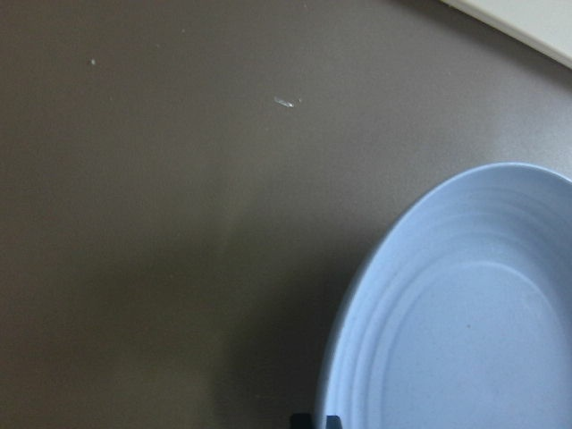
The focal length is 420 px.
Q1. How much distance separates the camera from the surface at (x=561, y=32)?
A1. 296 millimeters

Q2. From the surface at (x=165, y=309), how far is the surface at (x=58, y=187)?
A2. 68 millimeters

Q3. For the surface at (x=221, y=129) and the surface at (x=58, y=187), which is farther from the camera?
A3. the surface at (x=221, y=129)

Q4. What's the distance to the surface at (x=408, y=299) from the camera position?
A4. 185 millimeters

Q5. Taking 110 millimeters as the threshold, is the surface at (x=272, y=60) beyond it from the camera? True or false?
A5. true

